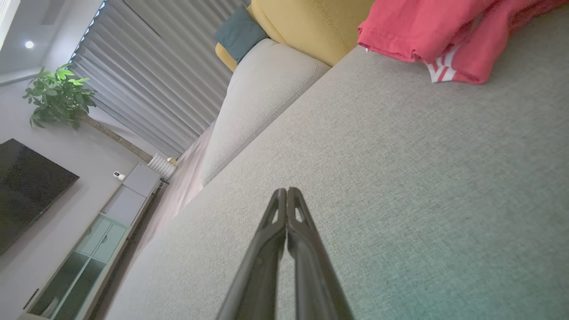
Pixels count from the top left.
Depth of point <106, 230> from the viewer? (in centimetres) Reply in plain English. The camera sees point <106, 230> at a depth of 211.5 centimetres.
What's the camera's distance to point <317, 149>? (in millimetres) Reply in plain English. The estimated depth of point <317, 149> from the camera is 248 millimetres.
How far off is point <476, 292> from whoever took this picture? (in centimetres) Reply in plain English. The estimated depth of point <476, 292> from the camera is 10.6 centimetres.
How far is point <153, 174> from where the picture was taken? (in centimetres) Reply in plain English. The camera sees point <153, 174> at a depth of 305.0 centimetres.
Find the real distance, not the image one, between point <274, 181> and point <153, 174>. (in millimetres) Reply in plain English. Point <274, 181> and point <153, 174> sit about 3328 millimetres from each other.
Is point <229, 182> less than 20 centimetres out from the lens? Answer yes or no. no
